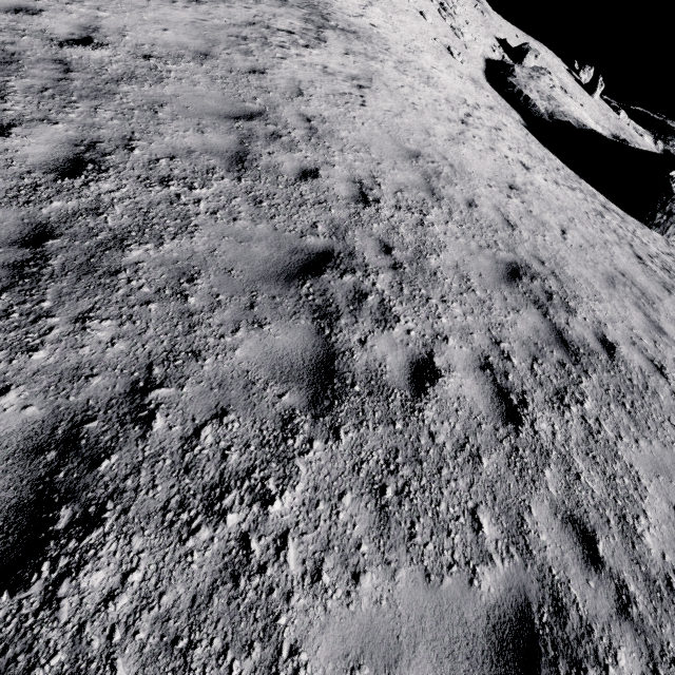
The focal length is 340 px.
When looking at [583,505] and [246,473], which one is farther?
[583,505]

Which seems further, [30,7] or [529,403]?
[30,7]

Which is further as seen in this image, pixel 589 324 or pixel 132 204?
pixel 589 324

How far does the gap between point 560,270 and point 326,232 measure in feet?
18.1

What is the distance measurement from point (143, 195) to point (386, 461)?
4.18 metres

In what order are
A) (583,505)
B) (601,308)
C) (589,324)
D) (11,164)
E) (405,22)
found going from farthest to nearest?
(405,22) > (601,308) > (589,324) > (11,164) > (583,505)

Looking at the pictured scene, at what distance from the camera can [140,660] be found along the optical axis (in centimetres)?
169

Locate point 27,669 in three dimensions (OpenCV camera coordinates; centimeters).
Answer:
(-144, 154, 157)

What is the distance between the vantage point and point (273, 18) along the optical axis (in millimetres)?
10375

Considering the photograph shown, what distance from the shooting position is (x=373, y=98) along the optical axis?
9836mm

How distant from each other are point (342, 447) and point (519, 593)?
1668 millimetres

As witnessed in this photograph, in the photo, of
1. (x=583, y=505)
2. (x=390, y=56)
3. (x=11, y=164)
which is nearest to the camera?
(x=583, y=505)

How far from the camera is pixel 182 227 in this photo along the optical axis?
4.03 m

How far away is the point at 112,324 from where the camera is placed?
2.89m

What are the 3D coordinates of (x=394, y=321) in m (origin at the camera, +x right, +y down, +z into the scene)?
(0.70, -0.20, 4.09)

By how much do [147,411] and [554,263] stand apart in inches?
325

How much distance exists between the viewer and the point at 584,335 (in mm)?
5613

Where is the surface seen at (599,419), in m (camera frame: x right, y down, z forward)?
(3.29, 1.03, 4.23)

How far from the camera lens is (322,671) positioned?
6.19 feet

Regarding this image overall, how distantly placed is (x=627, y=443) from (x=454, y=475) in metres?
2.74

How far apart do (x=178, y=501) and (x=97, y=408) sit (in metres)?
0.91

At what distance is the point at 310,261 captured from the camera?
4.35m

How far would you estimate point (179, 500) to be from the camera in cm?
219
